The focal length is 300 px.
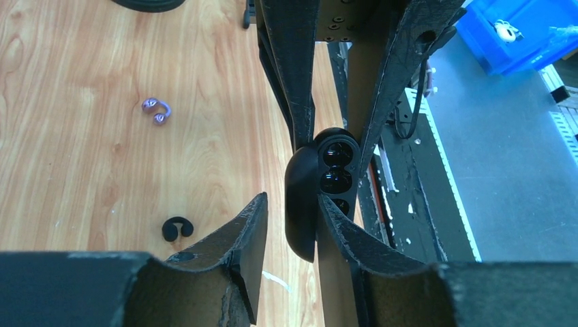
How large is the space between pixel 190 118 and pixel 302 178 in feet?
0.764

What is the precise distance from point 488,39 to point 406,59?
57.4 centimetres

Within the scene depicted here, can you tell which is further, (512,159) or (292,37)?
(512,159)

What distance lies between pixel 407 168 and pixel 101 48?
39.8 cm

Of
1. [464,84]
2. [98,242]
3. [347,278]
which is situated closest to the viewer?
[347,278]

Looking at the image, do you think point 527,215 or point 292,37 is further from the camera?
point 527,215

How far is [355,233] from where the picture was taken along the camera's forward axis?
3.72 inches

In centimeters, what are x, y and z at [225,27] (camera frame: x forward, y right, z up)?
(39.6, -9.2, 18.8)

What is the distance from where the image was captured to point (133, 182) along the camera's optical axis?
27.6 centimetres

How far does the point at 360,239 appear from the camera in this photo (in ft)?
0.296

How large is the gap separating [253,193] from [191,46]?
20.2 cm

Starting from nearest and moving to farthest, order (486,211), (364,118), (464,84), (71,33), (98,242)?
(364,118) < (98,242) < (71,33) < (486,211) < (464,84)

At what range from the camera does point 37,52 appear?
0.295 metres

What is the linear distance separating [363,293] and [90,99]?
0.340 meters

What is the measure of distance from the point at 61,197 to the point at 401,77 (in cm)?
28.5

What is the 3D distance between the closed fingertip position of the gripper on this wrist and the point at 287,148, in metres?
0.206

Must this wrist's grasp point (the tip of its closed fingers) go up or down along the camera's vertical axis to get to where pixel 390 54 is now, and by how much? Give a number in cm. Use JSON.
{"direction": "up", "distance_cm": 6.2}

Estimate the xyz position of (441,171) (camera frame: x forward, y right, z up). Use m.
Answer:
(0.421, 0.211, -0.007)

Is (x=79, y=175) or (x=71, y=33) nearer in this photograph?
(x=79, y=175)

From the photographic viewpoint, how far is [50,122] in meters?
0.273

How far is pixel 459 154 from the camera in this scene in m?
0.450

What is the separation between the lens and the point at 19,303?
0.101ft

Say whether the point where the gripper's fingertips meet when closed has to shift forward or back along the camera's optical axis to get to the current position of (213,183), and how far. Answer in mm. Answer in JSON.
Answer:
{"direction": "forward", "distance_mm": 153}

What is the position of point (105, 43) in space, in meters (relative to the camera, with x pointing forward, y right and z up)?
(0.325, -0.211, 0.137)

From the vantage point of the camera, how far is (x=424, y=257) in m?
0.354

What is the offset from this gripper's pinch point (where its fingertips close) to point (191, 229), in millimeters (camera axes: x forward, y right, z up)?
(122, -93, -41)

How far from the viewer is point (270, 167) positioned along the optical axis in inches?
13.11
